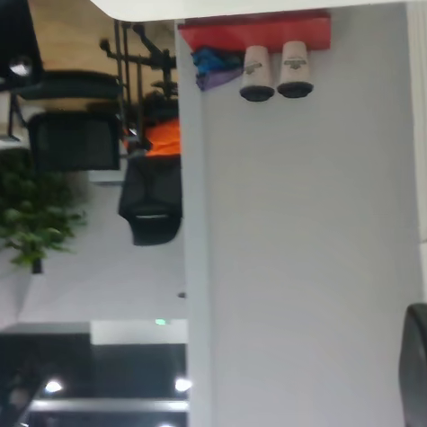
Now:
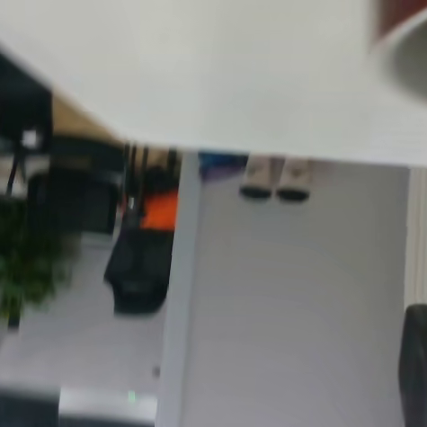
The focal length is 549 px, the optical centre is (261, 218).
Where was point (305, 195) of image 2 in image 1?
[307, 88]
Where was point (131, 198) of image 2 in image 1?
[132, 129]
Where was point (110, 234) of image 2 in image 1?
[117, 170]
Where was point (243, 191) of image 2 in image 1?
[244, 93]
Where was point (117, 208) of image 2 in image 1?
[120, 143]
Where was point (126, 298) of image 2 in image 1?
[142, 230]
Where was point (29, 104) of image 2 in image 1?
[13, 30]
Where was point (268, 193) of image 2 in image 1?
[270, 91]
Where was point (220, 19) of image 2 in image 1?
out of view
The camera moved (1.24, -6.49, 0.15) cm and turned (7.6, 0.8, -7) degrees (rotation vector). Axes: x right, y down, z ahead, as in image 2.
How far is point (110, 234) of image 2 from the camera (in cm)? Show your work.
Same point in image 1: (117, 170)
Lens distortion: small
Without the rotation = (117, 170) rotated by (-7.6, -0.8, 7) degrees = (112, 225)
Parallax in y = 225 − 234 = -9 px, too small to triangulate
Estimated depth ≈ 293.1 cm
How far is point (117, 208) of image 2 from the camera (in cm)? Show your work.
Same point in image 1: (120, 143)
Lens distortion: small
Without the rotation = (120, 143) rotated by (-7.6, -0.8, 7) degrees = (119, 199)
Parallax in y = 199 − 208 = -9 px, too small to triangulate
Estimated depth ≈ 299.8 cm
